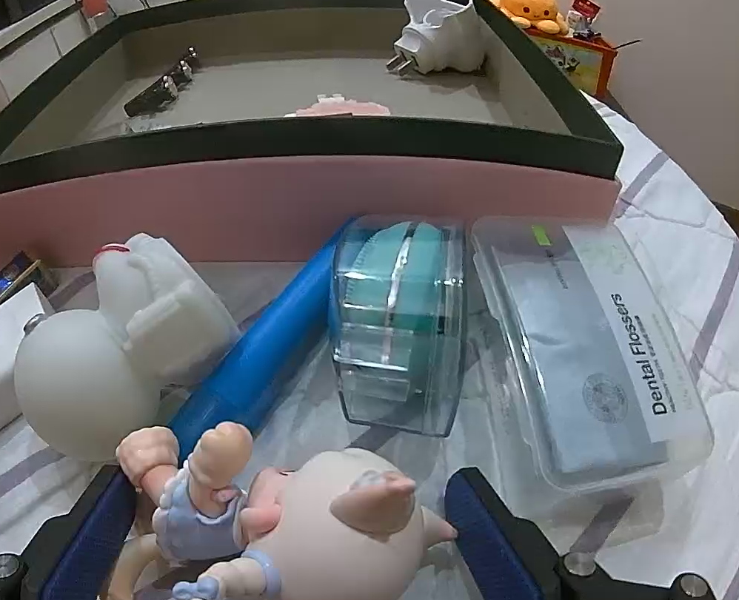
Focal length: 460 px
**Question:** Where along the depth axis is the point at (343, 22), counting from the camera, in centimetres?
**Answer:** 29.5 centimetres

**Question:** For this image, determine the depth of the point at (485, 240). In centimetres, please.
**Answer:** 14.2 centimetres

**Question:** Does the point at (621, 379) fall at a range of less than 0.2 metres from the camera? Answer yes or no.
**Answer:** yes

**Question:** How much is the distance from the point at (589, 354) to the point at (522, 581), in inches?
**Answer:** 2.5 inches

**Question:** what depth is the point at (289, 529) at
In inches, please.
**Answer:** 3.1 inches

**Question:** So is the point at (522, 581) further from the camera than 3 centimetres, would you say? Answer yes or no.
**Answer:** yes

